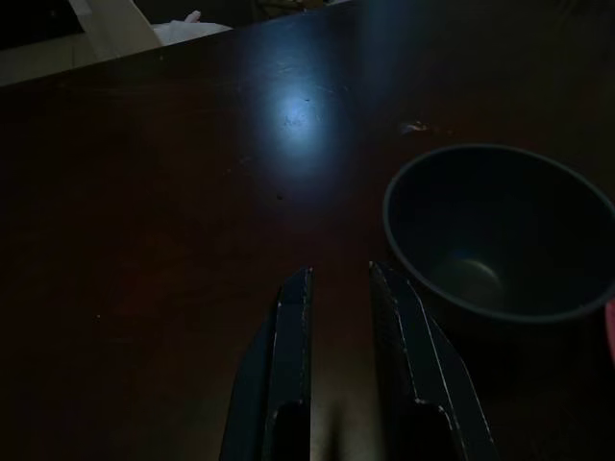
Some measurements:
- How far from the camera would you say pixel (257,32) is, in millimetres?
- 478 millimetres.
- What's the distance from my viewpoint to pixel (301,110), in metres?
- 0.363 metres.
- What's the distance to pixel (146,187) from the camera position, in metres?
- 0.308 metres.
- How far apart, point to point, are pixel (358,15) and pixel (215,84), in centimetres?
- 21.0 centimetres.
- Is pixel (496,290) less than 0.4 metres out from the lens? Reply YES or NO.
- YES.
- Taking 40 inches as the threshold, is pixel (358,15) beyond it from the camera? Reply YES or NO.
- NO.
